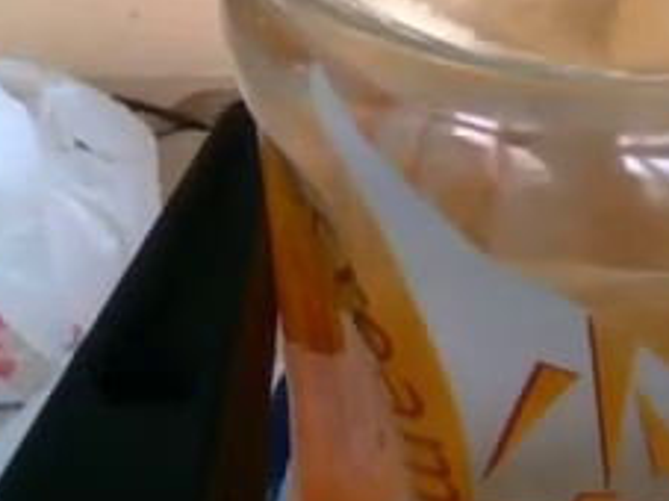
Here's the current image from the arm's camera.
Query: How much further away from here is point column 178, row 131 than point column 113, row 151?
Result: Around 5.5in, I think.
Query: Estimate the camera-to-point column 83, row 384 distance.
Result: Maybe 3.3in.
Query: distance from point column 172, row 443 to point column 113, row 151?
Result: About 14.3in, straight-line.
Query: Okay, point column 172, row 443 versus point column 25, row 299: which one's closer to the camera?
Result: It looks like point column 172, row 443 is nearer.
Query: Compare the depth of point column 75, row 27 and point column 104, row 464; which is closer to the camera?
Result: It's point column 104, row 464.
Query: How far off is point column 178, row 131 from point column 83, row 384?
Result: It comes to 19.5in.
